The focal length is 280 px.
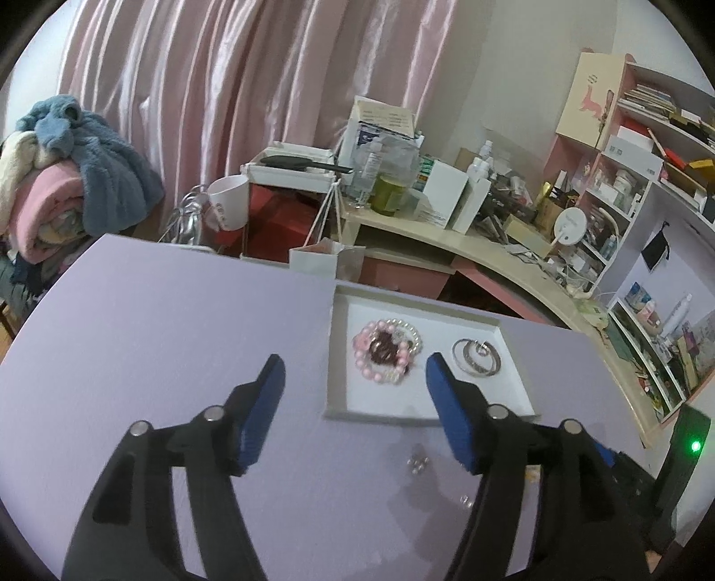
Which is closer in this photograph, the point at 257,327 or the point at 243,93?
the point at 257,327

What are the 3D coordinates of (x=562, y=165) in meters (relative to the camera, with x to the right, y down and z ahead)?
(1.011, -0.623, 0.954)

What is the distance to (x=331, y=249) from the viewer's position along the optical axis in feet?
2.261

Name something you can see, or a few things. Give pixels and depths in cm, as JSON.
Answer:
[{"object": "white tray", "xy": [340, 358], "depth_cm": 31.4}, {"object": "white paper bag", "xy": [322, 259], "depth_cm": 63.2}]

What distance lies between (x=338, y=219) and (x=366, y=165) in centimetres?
16.1

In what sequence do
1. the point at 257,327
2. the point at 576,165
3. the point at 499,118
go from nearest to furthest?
the point at 257,327
the point at 499,118
the point at 576,165

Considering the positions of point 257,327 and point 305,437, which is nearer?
point 305,437

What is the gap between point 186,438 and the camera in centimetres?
6.0

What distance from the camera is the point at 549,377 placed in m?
0.389

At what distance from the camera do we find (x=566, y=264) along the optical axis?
87.1 cm

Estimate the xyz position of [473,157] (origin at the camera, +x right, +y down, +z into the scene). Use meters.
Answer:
(0.459, -0.529, 0.920)

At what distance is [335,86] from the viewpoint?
0.751 metres

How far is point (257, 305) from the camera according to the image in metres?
0.340

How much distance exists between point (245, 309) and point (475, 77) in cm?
112.3

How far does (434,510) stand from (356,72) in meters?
1.119

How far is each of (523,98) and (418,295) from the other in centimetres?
98.7

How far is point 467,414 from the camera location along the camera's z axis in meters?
0.073

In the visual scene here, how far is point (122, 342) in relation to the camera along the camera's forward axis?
0.747ft
